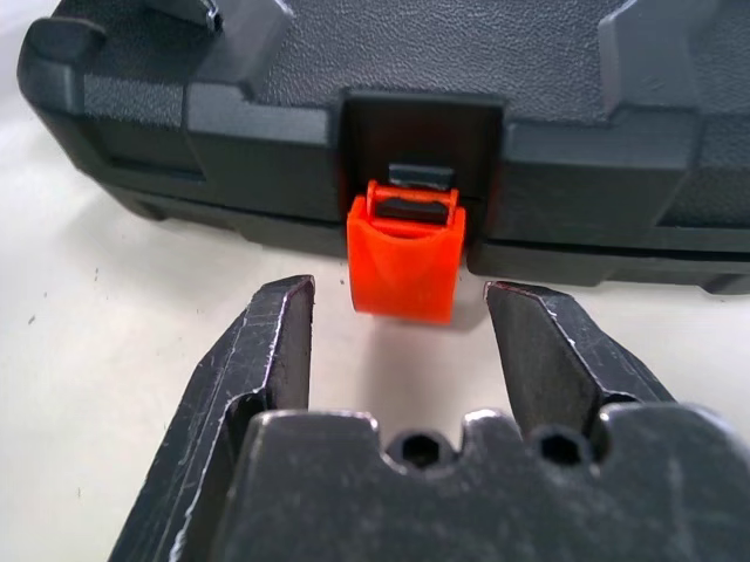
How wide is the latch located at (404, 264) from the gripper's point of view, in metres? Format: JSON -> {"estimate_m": 0.029}
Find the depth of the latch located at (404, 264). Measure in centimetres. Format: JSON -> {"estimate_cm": 11.4}
